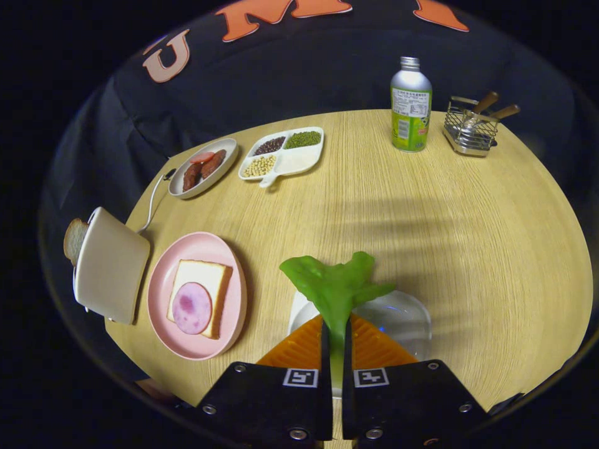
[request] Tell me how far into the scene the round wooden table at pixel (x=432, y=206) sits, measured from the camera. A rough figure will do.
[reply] ~22 cm
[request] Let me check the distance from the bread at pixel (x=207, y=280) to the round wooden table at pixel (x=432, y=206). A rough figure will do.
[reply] ~31 cm
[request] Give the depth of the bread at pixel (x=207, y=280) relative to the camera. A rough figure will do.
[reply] ~24 cm
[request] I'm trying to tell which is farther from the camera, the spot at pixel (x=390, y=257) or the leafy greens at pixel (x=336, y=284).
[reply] the spot at pixel (x=390, y=257)
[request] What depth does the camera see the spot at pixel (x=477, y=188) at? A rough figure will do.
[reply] ~20 cm
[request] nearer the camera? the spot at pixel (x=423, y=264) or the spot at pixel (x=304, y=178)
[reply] the spot at pixel (x=423, y=264)
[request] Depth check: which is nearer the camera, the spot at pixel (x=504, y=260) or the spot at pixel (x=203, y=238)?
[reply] the spot at pixel (x=504, y=260)
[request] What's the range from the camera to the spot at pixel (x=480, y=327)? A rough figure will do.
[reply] ~12 cm
